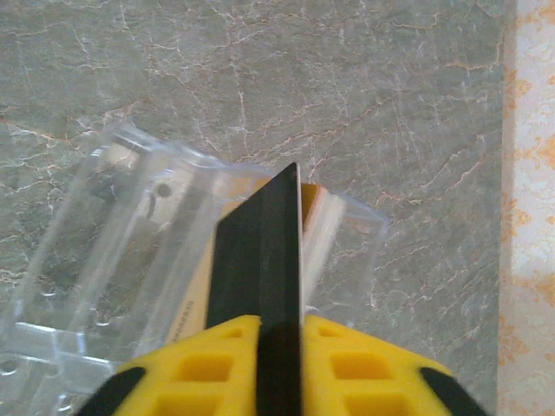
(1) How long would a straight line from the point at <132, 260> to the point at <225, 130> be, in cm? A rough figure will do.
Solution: 9
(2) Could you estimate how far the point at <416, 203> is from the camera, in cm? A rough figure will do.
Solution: 28
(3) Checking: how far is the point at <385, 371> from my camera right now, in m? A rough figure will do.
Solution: 0.07
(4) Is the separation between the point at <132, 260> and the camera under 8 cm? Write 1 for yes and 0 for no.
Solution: 0
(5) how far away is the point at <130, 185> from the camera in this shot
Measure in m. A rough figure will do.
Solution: 0.17
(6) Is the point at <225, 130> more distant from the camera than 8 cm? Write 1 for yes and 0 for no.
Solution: 1
